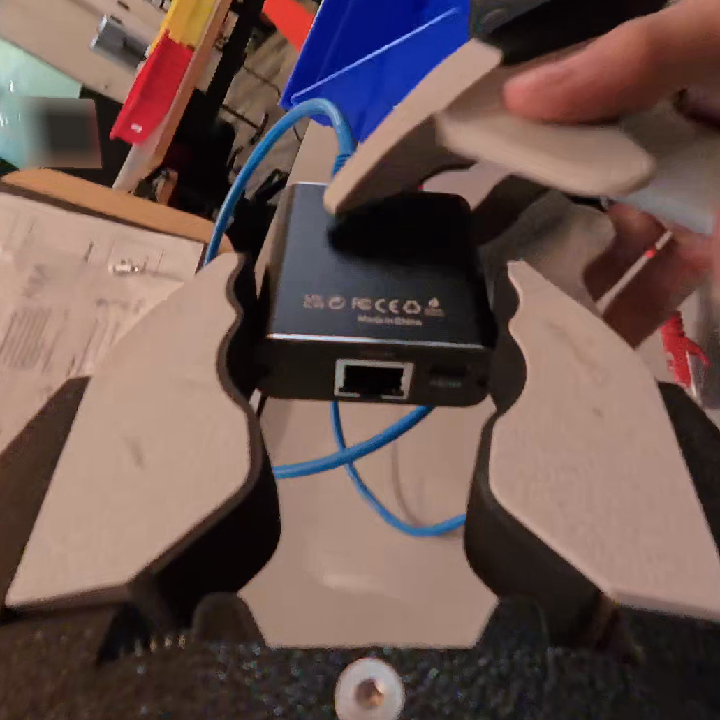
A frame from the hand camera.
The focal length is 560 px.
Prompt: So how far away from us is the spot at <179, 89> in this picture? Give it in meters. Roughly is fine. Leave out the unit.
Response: 1.71

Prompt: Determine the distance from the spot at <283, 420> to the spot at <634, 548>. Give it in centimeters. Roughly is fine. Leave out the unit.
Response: 48

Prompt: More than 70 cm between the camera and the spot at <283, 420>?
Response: No

